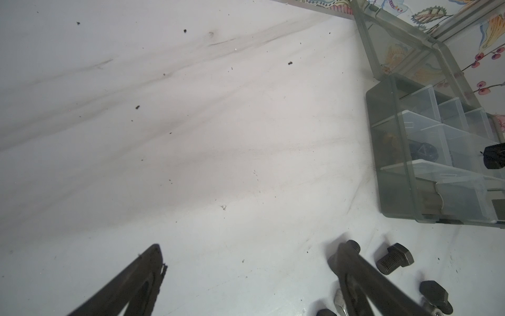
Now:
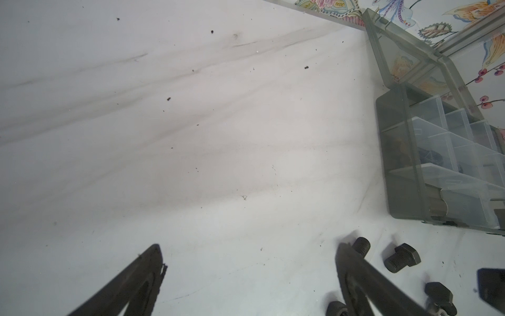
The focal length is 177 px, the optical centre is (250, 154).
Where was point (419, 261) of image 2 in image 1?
[412, 261]
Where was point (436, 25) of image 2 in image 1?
[430, 9]
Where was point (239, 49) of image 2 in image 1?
[216, 48]
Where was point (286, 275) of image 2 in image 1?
[270, 286]
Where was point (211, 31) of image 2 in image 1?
[184, 31]
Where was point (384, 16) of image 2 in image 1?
[374, 2]
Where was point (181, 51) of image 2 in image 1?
[151, 54]
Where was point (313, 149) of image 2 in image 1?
[298, 150]
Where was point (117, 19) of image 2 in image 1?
[78, 23]
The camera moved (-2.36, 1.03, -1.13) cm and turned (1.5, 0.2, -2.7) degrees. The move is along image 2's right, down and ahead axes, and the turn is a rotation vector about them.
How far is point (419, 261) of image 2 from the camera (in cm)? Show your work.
In image 1: (412, 261)
Lens distortion: small, but non-square pixels can throw off triangulation
Depth by eye ≈ 22.5 cm
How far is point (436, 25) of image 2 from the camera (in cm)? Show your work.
In image 1: (430, 9)
Lens distortion: small, but non-square pixels can throw off triangulation
Depth by eye ≈ 45.5 cm
